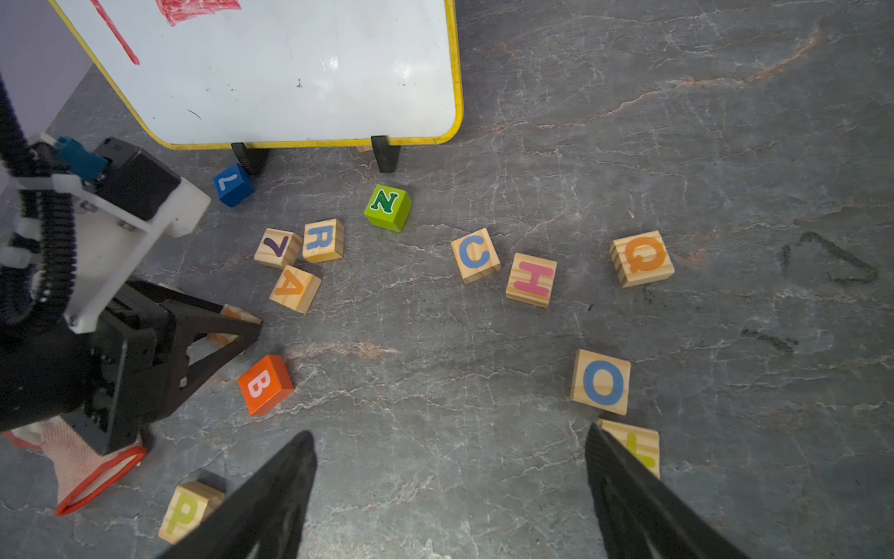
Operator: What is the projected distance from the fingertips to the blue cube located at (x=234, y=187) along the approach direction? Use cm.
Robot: 24.2 cm
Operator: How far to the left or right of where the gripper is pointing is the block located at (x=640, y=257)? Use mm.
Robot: 127 mm right
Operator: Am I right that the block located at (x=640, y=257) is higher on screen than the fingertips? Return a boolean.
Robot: True
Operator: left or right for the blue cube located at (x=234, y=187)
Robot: Left
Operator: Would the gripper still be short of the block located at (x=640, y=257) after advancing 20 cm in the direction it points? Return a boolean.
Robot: False
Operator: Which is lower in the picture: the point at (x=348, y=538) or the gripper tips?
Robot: The point at (x=348, y=538)
